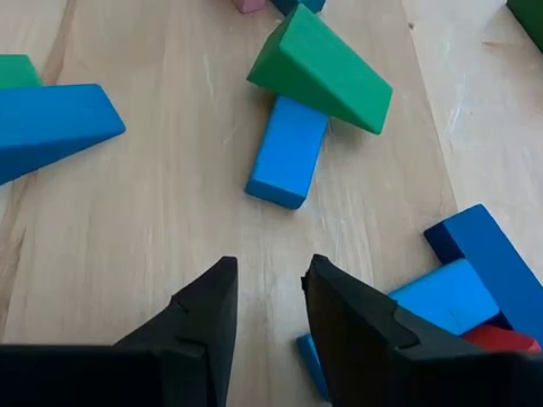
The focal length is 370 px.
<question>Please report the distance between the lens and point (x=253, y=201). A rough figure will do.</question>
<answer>16 cm</answer>
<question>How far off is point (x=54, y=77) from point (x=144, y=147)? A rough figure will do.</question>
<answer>6 cm</answer>
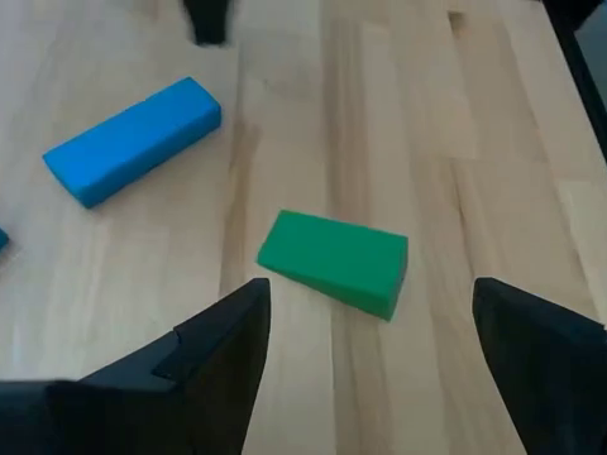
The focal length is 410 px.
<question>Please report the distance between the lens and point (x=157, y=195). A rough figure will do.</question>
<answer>19 cm</answer>
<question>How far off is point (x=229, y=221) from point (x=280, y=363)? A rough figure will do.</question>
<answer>7 cm</answer>
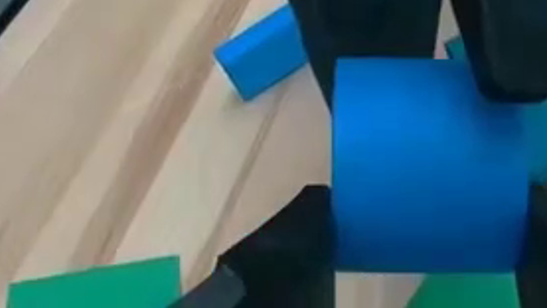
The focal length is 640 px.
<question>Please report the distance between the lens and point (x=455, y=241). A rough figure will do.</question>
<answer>9 cm</answer>
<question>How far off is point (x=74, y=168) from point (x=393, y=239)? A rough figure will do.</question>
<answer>25 cm</answer>
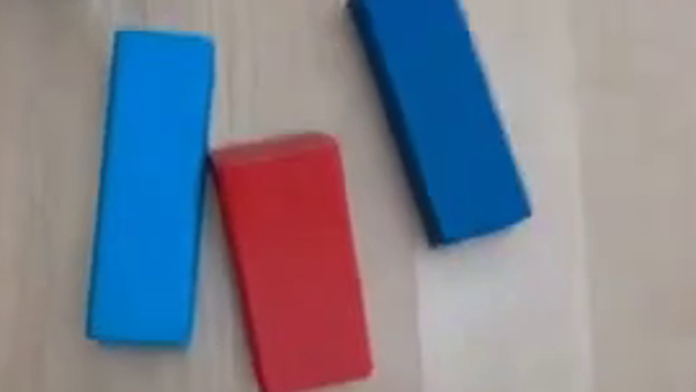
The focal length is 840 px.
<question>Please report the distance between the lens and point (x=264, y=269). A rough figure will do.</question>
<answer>20 cm</answer>
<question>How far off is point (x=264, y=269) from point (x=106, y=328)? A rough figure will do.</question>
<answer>4 cm</answer>
